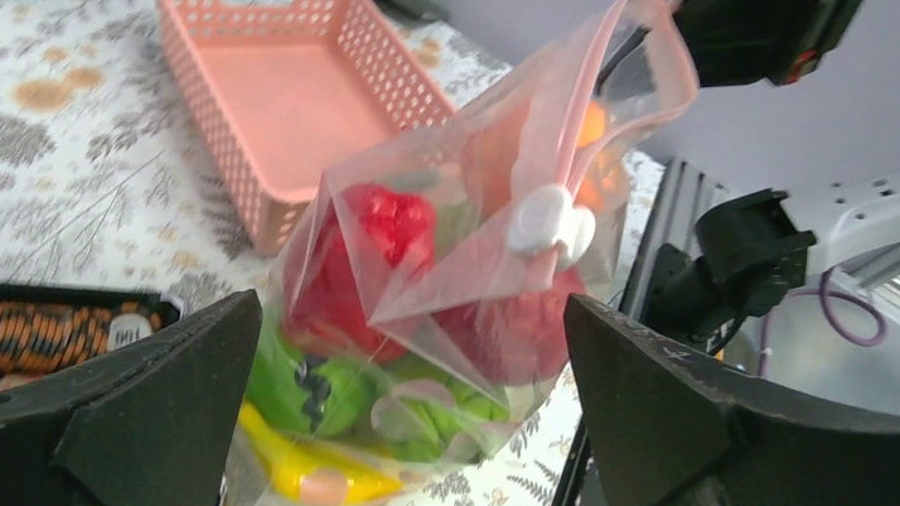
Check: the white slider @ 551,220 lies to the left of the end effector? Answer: No
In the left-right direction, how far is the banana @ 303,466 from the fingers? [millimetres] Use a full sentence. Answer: The left/right displacement of the banana @ 303,466 relative to the tool tip is 51 millimetres to the left.
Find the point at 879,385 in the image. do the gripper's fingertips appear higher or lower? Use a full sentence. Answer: In the image, the gripper's fingertips appear higher than the point at 879,385.
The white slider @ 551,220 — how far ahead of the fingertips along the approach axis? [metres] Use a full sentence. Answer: The forward offset of the white slider @ 551,220 from the gripper's fingertips along the tool axis is 0.007 metres.
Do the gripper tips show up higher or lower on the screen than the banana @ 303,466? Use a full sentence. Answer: The gripper tips are higher in the picture.
